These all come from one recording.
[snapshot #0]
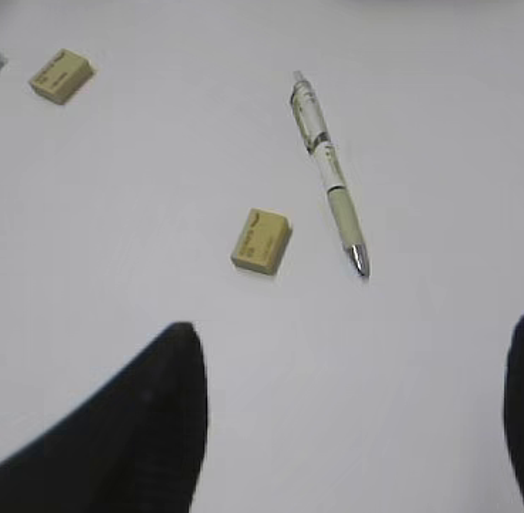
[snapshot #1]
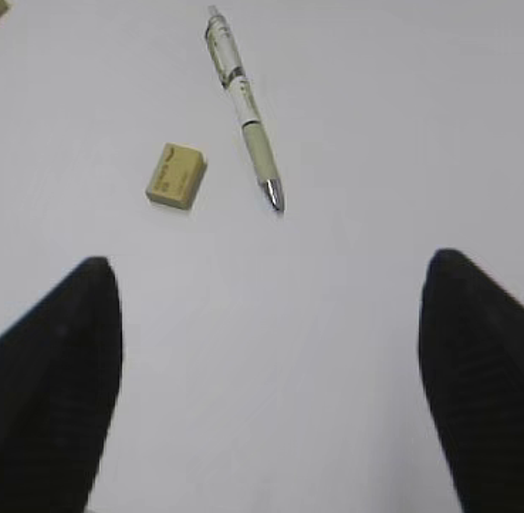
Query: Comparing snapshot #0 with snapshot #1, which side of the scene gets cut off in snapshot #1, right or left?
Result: Left.
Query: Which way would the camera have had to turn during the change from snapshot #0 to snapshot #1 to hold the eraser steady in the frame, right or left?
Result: Left.
